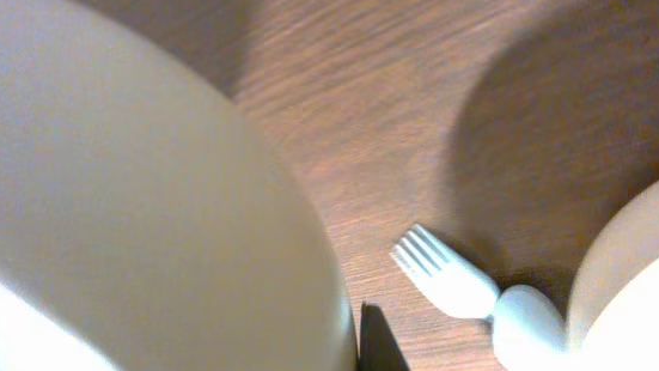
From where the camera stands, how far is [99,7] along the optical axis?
0.200 metres

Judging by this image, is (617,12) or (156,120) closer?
(156,120)

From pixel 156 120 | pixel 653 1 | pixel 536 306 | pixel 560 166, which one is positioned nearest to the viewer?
pixel 156 120

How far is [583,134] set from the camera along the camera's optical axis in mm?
154

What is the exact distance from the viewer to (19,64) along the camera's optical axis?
0.185 feet

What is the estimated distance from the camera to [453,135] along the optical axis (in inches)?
6.71

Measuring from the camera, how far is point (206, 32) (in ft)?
0.616

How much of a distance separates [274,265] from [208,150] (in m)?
0.022

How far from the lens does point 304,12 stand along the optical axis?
170mm

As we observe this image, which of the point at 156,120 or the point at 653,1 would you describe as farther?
the point at 653,1

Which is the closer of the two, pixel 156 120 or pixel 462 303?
pixel 156 120

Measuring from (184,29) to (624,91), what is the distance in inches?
7.63

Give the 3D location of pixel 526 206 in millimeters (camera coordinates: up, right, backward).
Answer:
(-9, 89, -172)

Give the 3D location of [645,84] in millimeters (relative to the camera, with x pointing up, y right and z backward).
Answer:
(38, 118, -142)

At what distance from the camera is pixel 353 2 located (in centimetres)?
16.2

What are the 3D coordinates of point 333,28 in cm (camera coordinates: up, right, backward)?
(6.9, 0.2, -16.9)

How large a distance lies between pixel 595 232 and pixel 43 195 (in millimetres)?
194

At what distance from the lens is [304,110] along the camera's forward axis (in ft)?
0.615

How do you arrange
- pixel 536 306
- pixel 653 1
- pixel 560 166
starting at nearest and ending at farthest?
pixel 653 1 < pixel 560 166 < pixel 536 306

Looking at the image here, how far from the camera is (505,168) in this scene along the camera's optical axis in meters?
0.169

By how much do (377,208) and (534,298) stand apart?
86 mm

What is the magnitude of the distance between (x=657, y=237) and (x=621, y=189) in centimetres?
4.9
